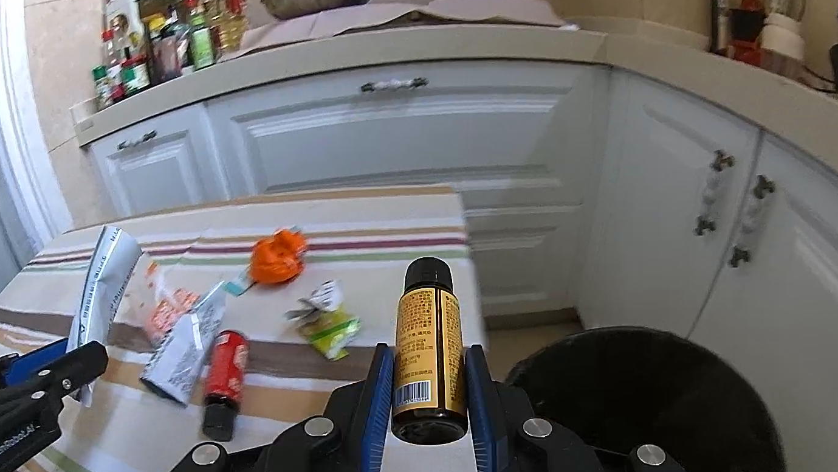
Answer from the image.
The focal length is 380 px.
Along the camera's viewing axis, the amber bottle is 12 centimeters out.
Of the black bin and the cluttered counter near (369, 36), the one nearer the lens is the black bin.
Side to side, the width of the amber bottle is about 2 centimeters.
